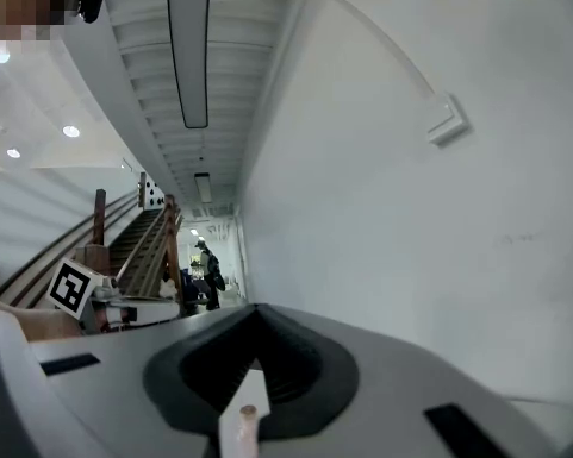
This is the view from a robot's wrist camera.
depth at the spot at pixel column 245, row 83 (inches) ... 52
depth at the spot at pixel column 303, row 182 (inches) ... 38
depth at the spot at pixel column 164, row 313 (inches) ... 9
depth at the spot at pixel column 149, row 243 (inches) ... 81
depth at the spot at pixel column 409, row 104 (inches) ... 14
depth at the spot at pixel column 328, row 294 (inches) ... 33
